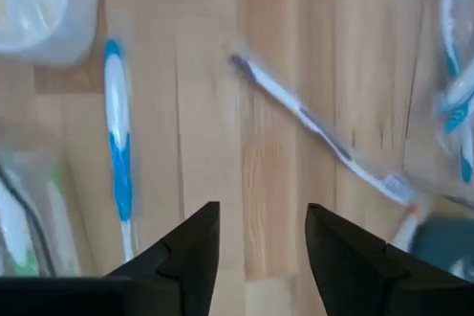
**Question:** Does the toothbrush at pixel x=392, y=186 lie closer than 8.8 cm to the tips of the claw?
**Answer:** No.

